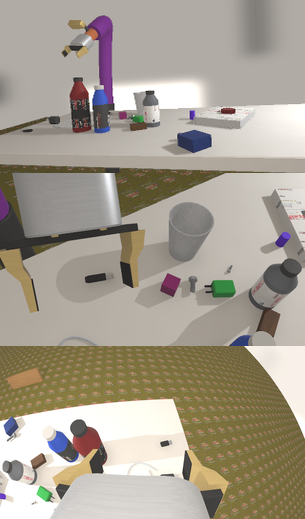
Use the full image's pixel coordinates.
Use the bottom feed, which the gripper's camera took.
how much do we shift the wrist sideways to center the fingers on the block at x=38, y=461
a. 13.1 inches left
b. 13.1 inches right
a.
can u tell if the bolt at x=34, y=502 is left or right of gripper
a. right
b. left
b.
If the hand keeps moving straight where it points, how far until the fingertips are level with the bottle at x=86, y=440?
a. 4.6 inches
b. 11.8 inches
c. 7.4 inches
a.
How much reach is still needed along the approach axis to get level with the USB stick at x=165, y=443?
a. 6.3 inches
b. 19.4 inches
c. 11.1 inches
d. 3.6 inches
c.
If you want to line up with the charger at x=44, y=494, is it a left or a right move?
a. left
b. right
a.
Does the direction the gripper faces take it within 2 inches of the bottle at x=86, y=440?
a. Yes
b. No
b.
